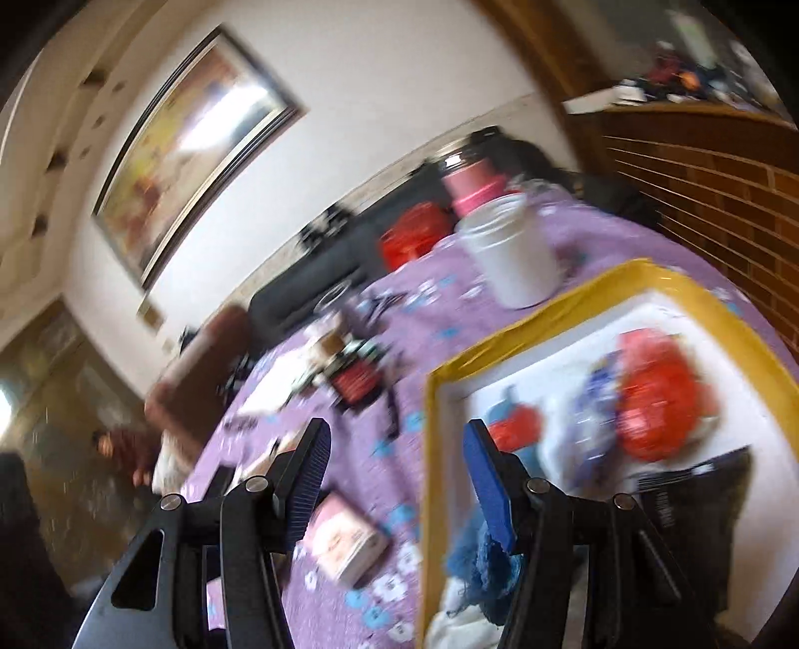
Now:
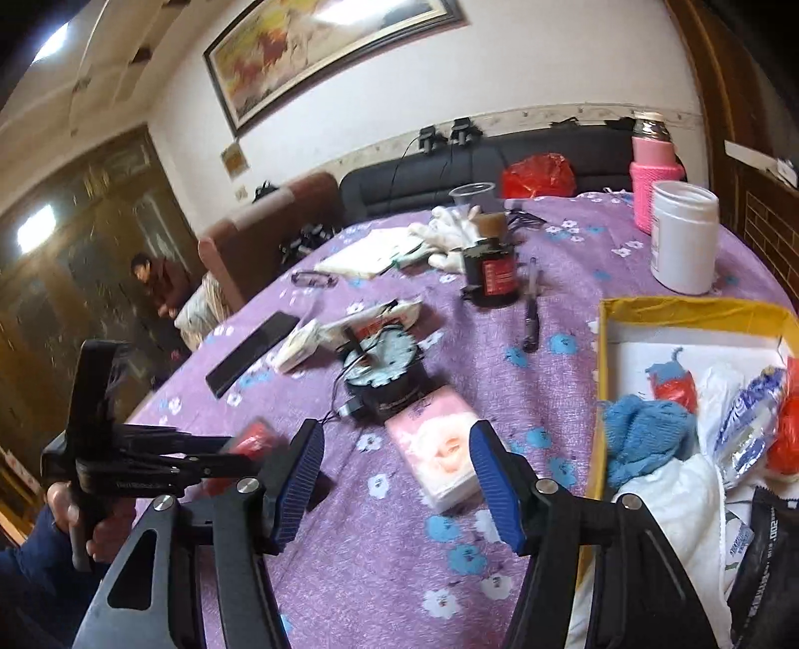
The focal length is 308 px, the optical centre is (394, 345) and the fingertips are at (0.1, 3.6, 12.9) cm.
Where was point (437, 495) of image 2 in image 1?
[335, 578]
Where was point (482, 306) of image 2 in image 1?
[357, 409]
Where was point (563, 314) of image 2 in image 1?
[416, 390]
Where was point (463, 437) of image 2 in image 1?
[342, 531]
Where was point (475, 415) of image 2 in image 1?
[350, 512]
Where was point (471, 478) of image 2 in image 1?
[356, 555]
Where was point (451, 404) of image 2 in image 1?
[333, 508]
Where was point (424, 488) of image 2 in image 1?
[329, 575]
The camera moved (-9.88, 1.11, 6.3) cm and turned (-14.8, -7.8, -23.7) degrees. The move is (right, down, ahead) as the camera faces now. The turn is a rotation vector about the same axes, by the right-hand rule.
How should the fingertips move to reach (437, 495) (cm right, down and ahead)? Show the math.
Match in image 1: (335, 578)
Lens distortion: too large to triangulate
Depth by eye ≈ 16.0 cm
Right of the camera ≈ 2.5 cm
Down from the camera ≈ 8.6 cm
Offset = (right, down, depth) - fingertips = (2.5, 8.6, 16.0) - (0.1, 3.6, 12.9) = (2.4, 5.0, 3.1) cm
Would closing now pinch that exact spot? no
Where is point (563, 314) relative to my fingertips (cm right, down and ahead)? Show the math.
Match in image 1: (416, 390)
Lens distortion: too large to triangulate
Depth by eye ≈ 26.3 cm
Right of the camera ≈ 16.2 cm
Down from the camera ≈ -3.0 cm
Offset = (right, down, depth) - fingertips = (16.2, -3.0, 26.3) - (0.1, 3.6, 12.9) = (16.1, -6.6, 13.4) cm
Would closing now pinch that exact spot? no
